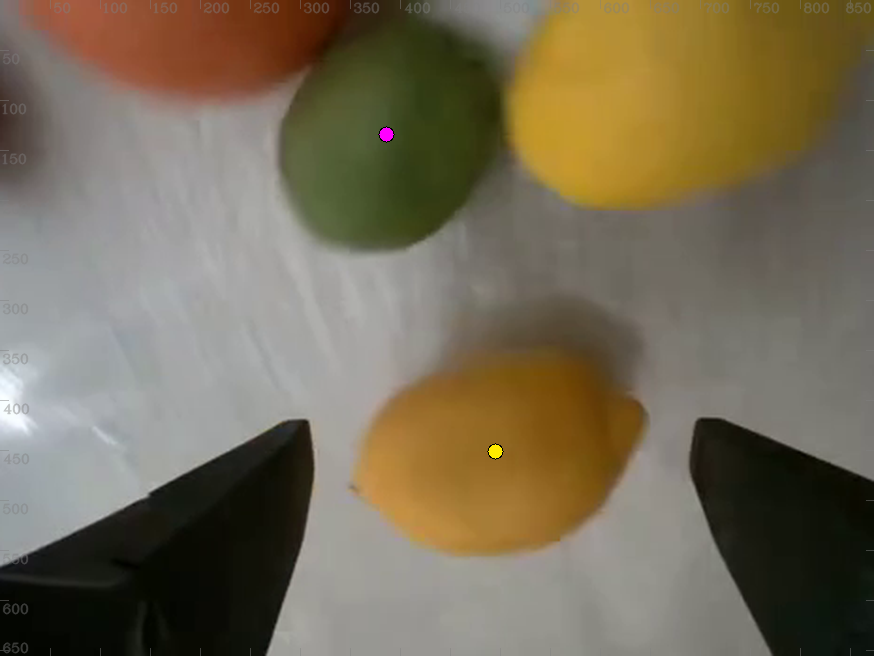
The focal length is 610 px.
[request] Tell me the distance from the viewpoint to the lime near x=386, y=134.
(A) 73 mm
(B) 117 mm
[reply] B
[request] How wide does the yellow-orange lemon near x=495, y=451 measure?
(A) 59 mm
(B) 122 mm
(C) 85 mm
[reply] A
